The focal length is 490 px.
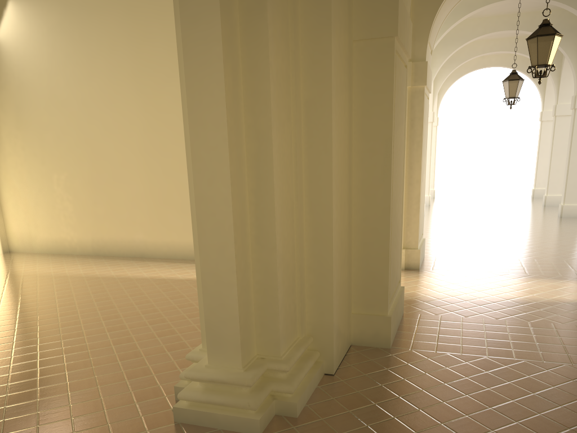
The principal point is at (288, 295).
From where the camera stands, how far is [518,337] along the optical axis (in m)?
6.45

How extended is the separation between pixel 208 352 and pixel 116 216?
894 cm

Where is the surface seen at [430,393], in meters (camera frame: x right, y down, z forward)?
(1.45, 1.00, 5.03)

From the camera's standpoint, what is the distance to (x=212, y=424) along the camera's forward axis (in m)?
4.52

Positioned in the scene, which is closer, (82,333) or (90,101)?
(82,333)

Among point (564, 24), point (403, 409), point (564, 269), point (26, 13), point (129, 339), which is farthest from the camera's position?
point (564, 24)

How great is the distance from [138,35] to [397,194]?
7.99m

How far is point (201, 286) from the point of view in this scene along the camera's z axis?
16.0 feet

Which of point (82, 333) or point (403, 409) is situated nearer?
point (403, 409)

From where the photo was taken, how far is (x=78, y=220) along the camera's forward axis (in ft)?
42.2

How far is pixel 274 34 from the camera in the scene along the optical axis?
13.6 ft

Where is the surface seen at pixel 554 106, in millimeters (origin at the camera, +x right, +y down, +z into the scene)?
(10620, -7512, 19684)

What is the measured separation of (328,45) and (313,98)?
0.48 meters

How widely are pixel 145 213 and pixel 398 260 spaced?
24.3 ft

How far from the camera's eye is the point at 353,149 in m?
5.76

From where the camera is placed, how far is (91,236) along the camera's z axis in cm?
1286

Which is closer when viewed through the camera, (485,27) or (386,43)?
(386,43)

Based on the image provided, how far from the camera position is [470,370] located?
554 cm

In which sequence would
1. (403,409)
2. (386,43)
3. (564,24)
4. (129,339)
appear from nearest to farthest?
1. (403,409)
2. (386,43)
3. (129,339)
4. (564,24)

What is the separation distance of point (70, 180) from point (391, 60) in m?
9.86

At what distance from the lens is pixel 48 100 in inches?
479

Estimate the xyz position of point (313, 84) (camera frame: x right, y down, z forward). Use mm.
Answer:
(241, -2024, 4749)

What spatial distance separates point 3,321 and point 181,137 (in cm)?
570
